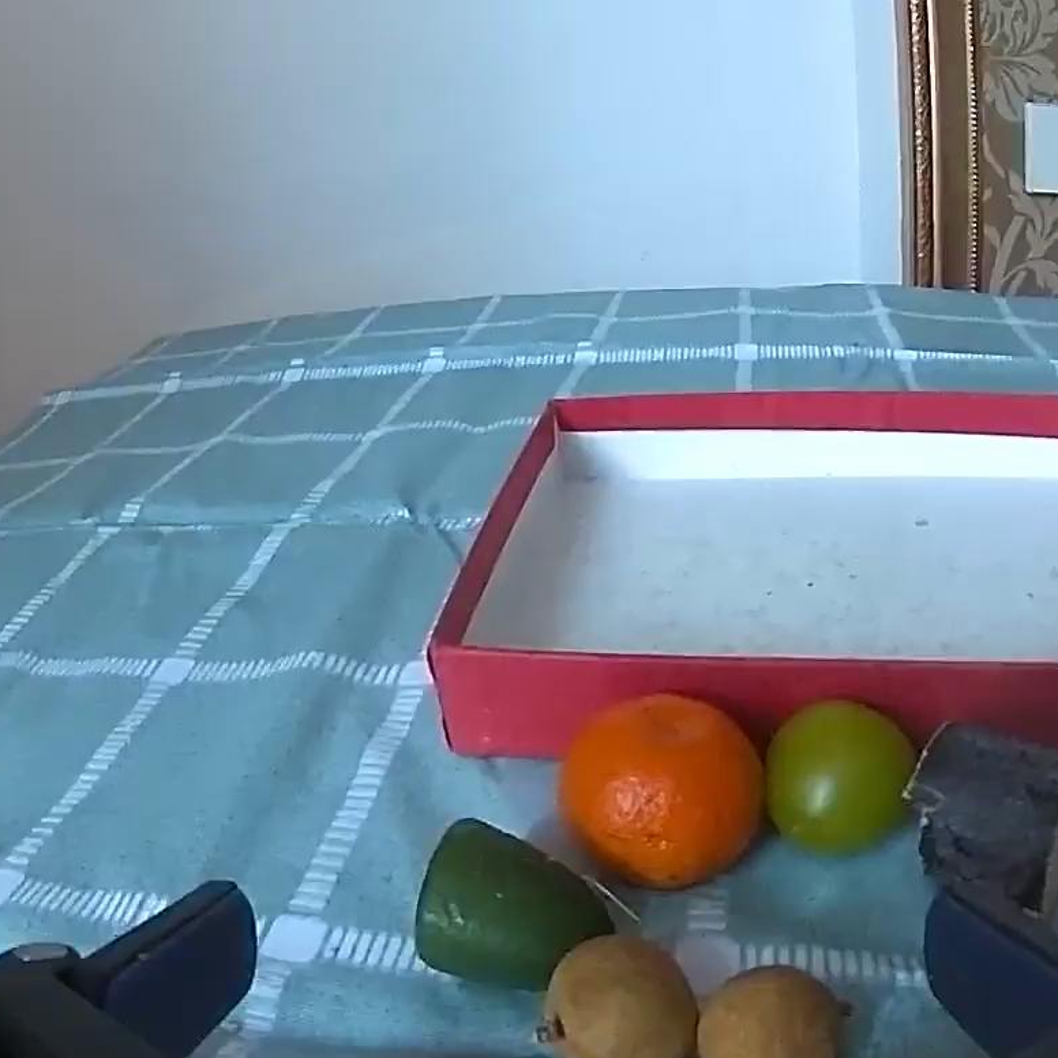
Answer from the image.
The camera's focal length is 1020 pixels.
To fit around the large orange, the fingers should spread 4.1 cm.
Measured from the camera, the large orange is 20.3 cm away.
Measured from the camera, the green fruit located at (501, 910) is 18.4 cm away.
